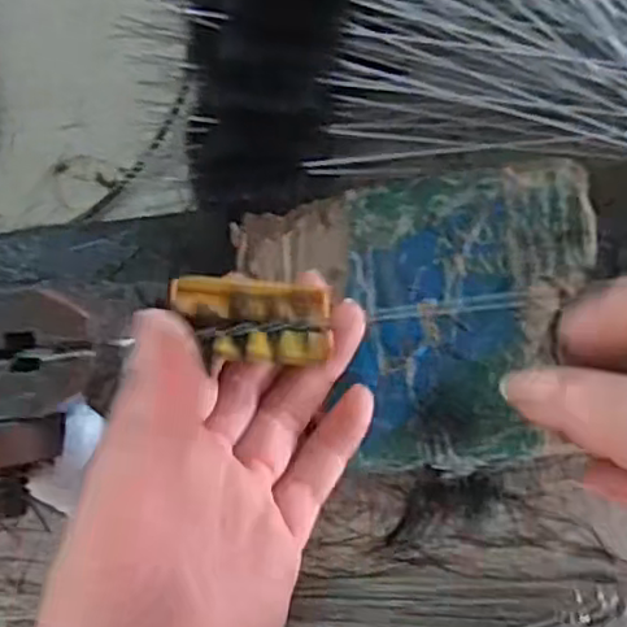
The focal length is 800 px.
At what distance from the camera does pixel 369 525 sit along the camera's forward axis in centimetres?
34.8

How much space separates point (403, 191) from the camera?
0.312 metres

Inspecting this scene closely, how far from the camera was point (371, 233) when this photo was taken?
1.010ft

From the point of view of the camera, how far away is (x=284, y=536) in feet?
0.789

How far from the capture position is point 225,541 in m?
0.223

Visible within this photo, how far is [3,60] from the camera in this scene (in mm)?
355

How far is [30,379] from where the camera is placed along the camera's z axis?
0.197 metres

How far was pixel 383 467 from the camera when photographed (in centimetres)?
30.3

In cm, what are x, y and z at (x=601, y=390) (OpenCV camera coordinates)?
(5.5, 1.6, 15.8)

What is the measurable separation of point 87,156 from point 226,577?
0.695 feet

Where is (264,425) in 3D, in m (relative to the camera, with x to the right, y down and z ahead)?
(-0.016, 0.036, 0.251)

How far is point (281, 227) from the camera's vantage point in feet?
1.016

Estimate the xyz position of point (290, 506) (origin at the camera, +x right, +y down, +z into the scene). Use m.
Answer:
(-0.008, 0.062, 0.248)
